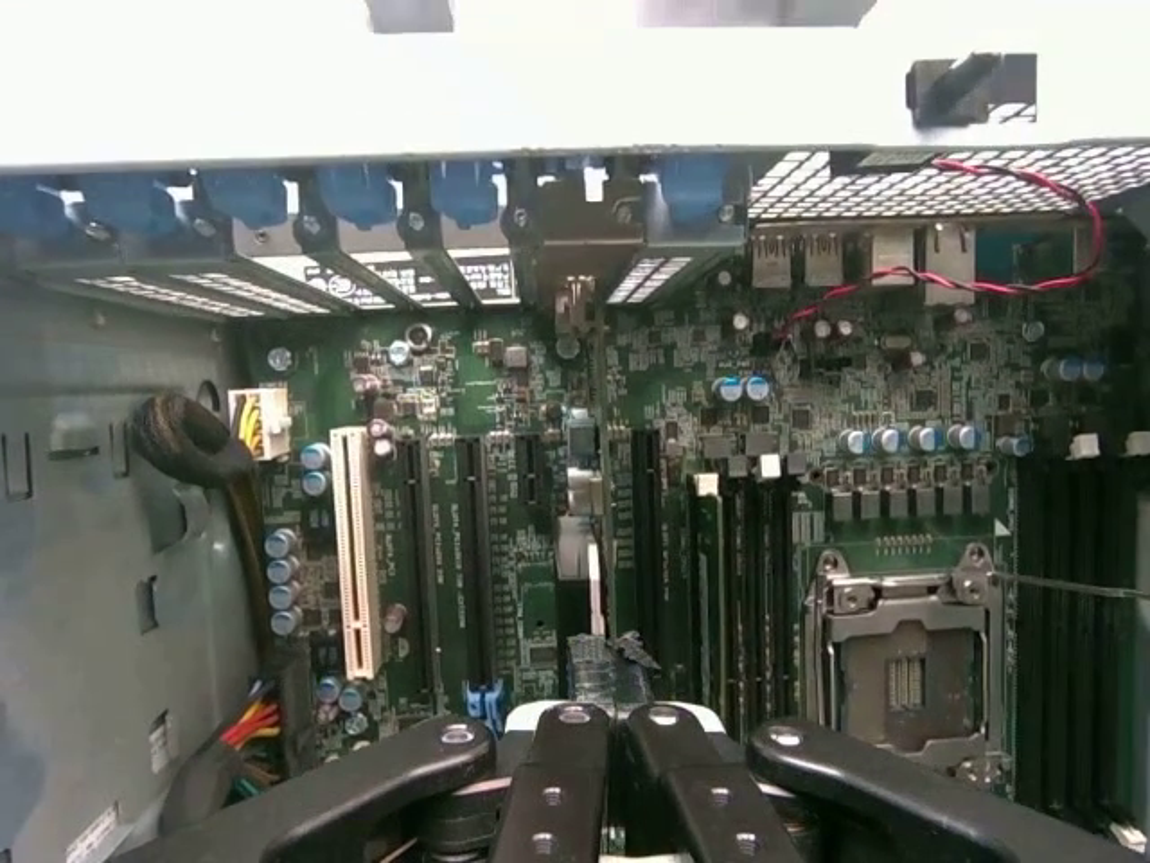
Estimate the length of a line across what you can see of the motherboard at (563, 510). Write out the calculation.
True size ≈ 27.7 cm
Opposite edges: (265, 509), (1027, 513)
Size in pixels = √((1027 - 265)² + (513 - 509)²) = 762 px
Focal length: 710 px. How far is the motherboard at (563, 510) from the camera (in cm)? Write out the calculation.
Distance = focal length × true size / size in pixels = 710 × 27.7 / 762 = 25.8 cm
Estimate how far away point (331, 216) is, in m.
0.137
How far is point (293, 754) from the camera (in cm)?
23.3
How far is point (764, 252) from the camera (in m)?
0.234
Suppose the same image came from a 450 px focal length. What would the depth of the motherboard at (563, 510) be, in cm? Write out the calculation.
Distance = focal length × true size / size in pixels = 450 × 27.7 / 762 = 16.4 cm
